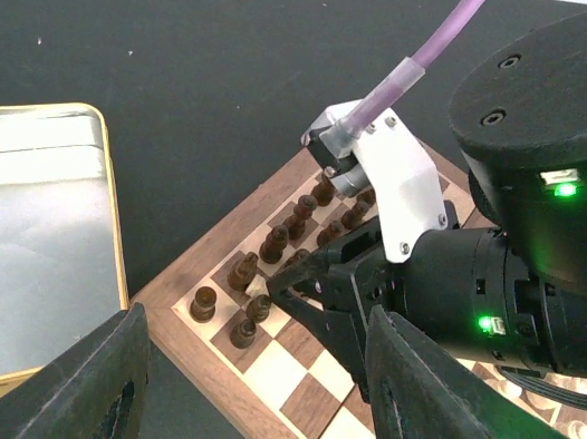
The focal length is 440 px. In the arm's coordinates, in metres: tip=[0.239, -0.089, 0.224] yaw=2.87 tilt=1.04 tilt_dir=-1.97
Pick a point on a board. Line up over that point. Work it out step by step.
Board: at (281, 389)
Going straight down, the gripper lands at: (189, 420)
Gap right in the picture ≈ 0.054 m
Gap up in the picture ≈ 0.017 m
Picture right, in the arm's axes = (cos(yaw), sin(yaw)) = (cos(2.87), sin(2.87)) = (-0.963, 0.268)
Picture up, in the arm's axes = (-sin(yaw), cos(yaw)) = (-0.268, -0.963)
Move = gap right × picture right + gap up × picture up = 0.054 × (-0.963, 0.268) + 0.017 × (-0.268, -0.963) = (-0.057, -0.002) m
Target = tip + move = (0.239, -0.089) + (-0.057, -0.002) = (0.182, -0.091) m
Distance to move = √((-0.057)² + (-0.002)²) = 0.057 m
Already lined up (within 0.02 m)? 0.057 ≥ 0.02, so no
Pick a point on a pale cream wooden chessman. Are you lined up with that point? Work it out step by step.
Pale cream wooden chessman: at (579, 431)
Going straight down, the gripper lands at: (189, 420)
Gap right in the picture ≈ 0.263 m
Gap up in the picture ≈ -0.002 m
Picture right, in the arm's axes = (cos(yaw), sin(yaw)) = (cos(2.87), sin(2.87)) = (-0.963, 0.268)
Picture up, in the arm's axes = (-sin(yaw), cos(yaw)) = (-0.268, -0.963)
Move = gap right × picture right + gap up × picture up = 0.263 × (-0.963, 0.268) + (-0.002) × (-0.268, -0.963) = (-0.253, 0.072) m
Target = tip + move = (0.239, -0.089) + (-0.253, 0.072) = (-0.014, -0.017) m
Distance to move = √((-0.253)² + 0.072²) = 0.263 m
Lined up (within 0.02 m)? 0.263 ≥ 0.02, so no
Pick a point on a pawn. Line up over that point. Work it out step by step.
Pawn: at (273, 244)
Going straight down, the gripper lands at: (189, 420)
Gap right in the picture ≈ 0.044 m
Gap up in the picture ≈ 0.103 m
Picture right, in the arm's axes = (cos(yaw), sin(yaw)) = (cos(2.87), sin(2.87)) = (-0.963, 0.268)
Picture up, in the arm's axes = (-sin(yaw), cos(yaw)) = (-0.268, -0.963)
Move = gap right × picture right + gap up × picture up = 0.044 × (-0.963, 0.268) + 0.103 × (-0.268, -0.963) = (-0.070, -0.087) m
Target = tip + move = (0.239, -0.089) + (-0.070, -0.087) = (0.169, -0.176) m
Distance to move = √((-0.070)² + (-0.087)²) = 0.112 m
Already lined up (within 0.02 m)? 0.112 ≥ 0.02, so no
